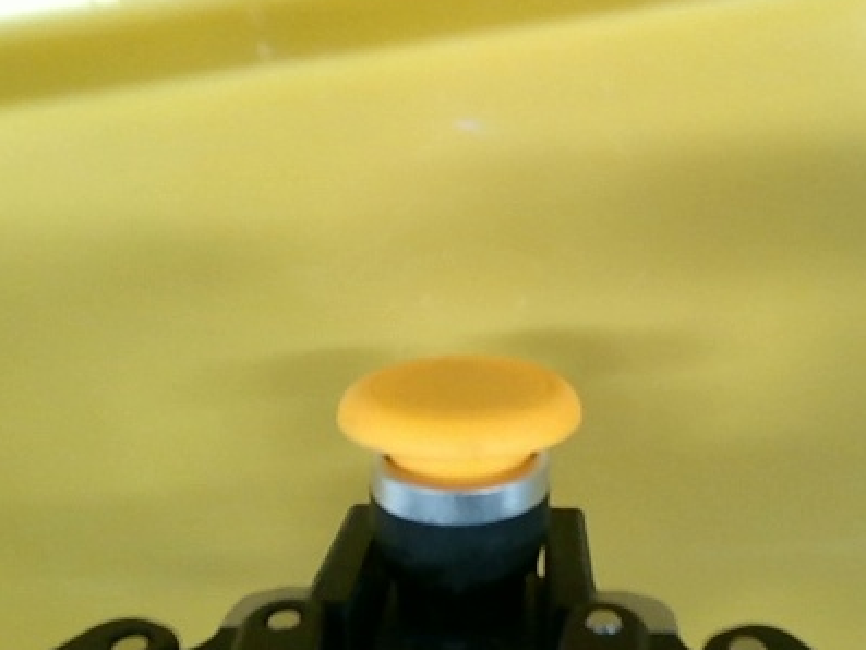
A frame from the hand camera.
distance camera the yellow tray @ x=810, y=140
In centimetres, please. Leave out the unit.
18.3

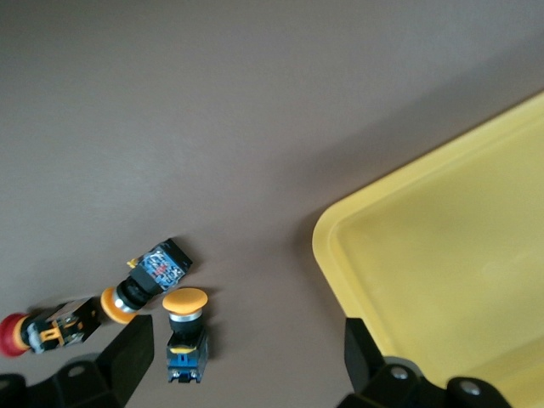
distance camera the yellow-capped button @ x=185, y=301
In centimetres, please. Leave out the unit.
28.9

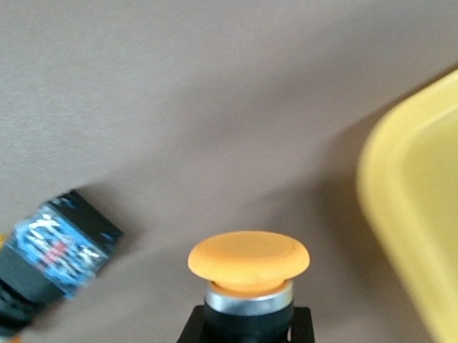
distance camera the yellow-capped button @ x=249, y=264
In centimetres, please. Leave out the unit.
12.5

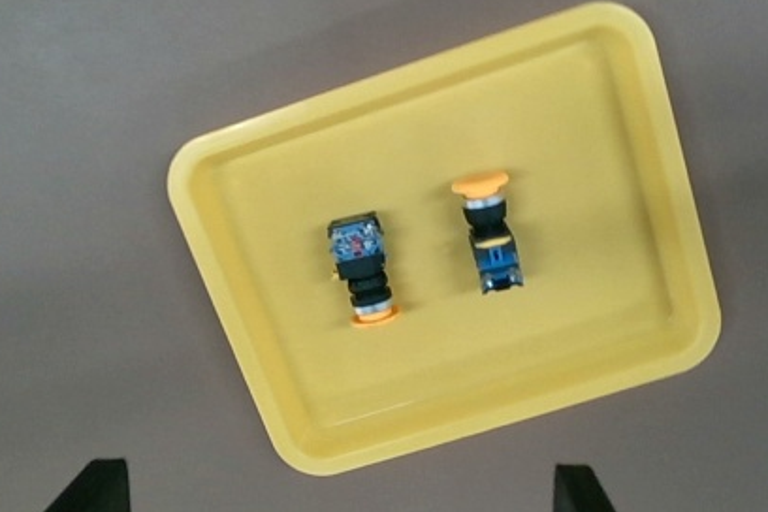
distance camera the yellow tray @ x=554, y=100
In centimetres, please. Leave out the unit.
49.8

